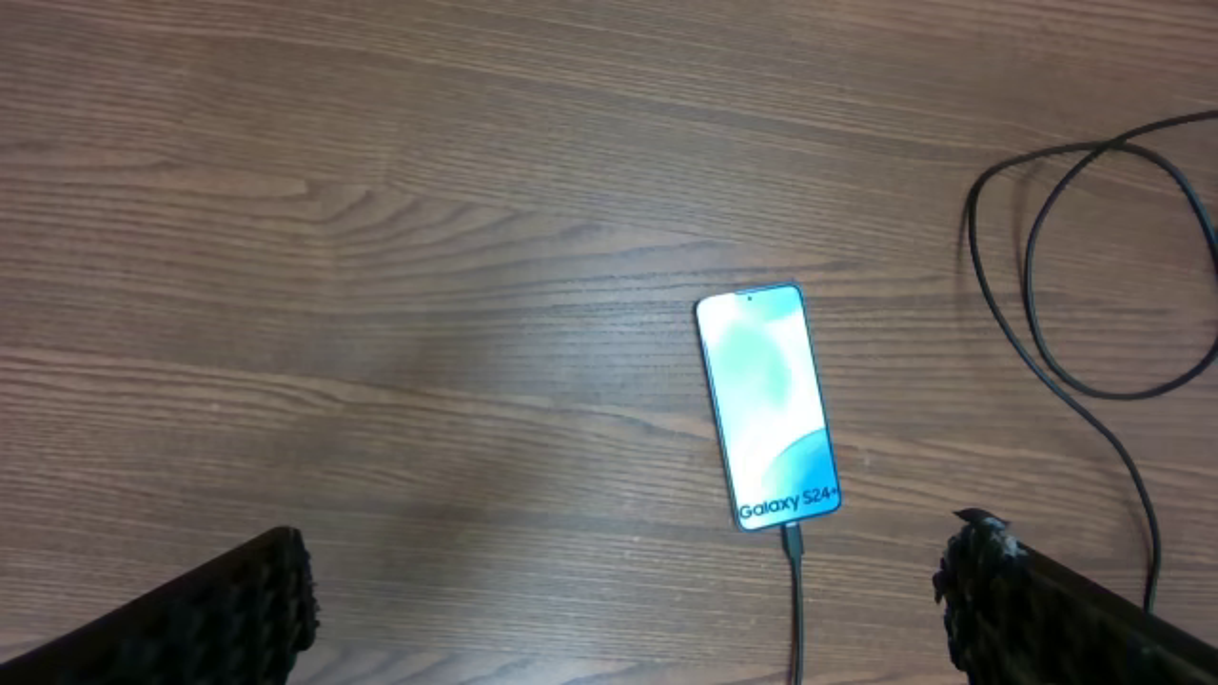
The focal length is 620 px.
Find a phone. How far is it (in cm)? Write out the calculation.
Position in the image: (758, 354)
Edges: (746, 289), (790, 519)
Span in pixels = sqrt((790 - 746)^2 + (519 - 289)^2) = 234 px
Actual span: about 15.6 cm
Depth = focal length * actual span / span in pixels = 620 * 15.6 / 234 = 41.3 cm
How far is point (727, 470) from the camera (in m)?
0.41
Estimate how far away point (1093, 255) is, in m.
0.47
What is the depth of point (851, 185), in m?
0.44
